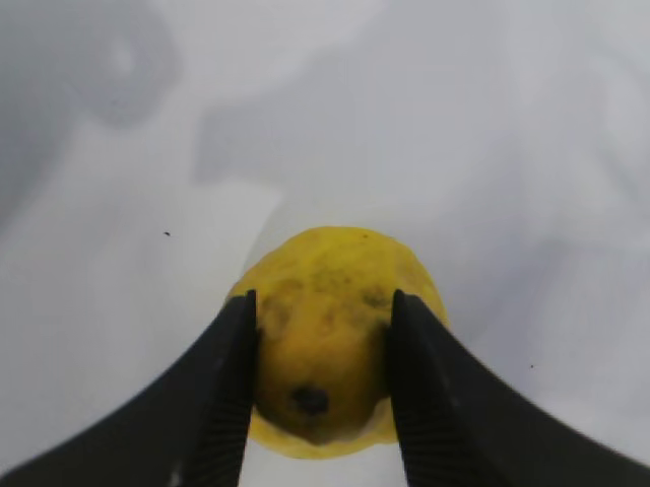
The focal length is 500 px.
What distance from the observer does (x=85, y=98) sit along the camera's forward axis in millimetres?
177

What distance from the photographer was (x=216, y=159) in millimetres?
182

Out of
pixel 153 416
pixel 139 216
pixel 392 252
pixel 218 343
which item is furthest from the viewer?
pixel 139 216

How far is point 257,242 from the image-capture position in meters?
0.181

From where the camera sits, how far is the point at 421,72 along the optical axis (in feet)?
0.649

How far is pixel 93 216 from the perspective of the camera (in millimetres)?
174

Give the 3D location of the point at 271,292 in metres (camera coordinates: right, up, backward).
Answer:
(-0.013, -0.016, -0.117)

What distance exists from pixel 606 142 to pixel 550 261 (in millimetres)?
56

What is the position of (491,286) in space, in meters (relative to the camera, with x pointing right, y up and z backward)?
(0.063, -0.024, -0.193)

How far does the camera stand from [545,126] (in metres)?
0.203

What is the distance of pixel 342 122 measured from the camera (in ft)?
0.624

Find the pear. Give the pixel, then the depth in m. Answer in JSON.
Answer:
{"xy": [322, 335], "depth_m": 0.106}

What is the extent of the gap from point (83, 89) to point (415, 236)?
0.131 m

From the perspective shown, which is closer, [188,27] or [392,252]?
[392,252]

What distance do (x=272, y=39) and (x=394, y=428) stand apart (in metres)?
0.142

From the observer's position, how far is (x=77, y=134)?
0.176 m

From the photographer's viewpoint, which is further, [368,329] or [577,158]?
[577,158]

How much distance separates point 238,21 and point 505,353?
0.161 meters
